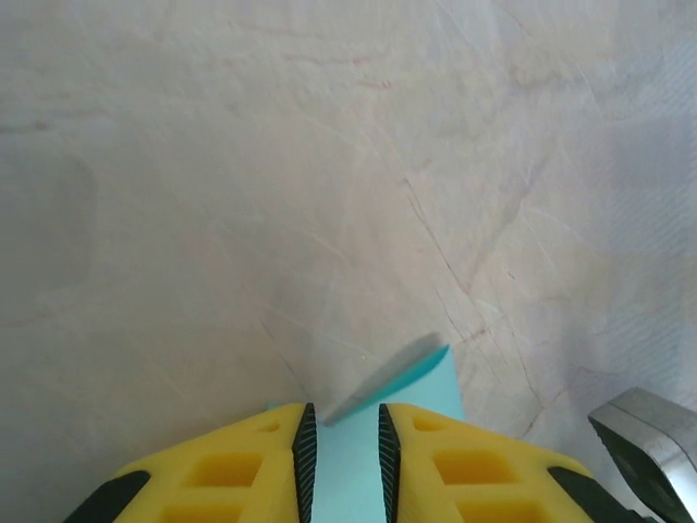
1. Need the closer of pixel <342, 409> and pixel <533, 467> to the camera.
pixel <533, 467>
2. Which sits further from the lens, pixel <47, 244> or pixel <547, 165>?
pixel <547, 165>
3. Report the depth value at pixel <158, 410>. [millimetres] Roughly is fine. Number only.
76
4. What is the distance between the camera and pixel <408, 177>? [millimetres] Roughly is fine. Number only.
111
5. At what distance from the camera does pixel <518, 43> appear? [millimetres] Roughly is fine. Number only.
139
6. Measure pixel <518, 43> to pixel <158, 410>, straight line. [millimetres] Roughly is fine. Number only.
148
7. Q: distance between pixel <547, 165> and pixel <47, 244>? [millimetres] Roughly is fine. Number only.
154
